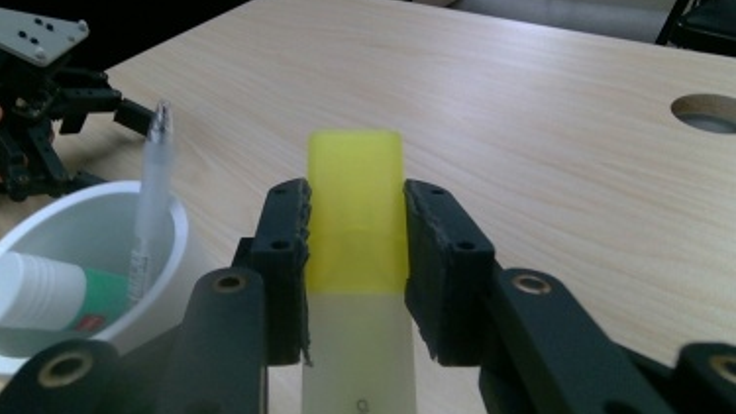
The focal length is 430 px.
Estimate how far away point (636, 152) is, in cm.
28.2
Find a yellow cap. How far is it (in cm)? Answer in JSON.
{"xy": [358, 263], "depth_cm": 9.3}
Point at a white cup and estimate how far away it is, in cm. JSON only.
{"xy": [79, 232], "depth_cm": 19.1}
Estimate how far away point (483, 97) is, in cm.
35.7
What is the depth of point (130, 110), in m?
0.372
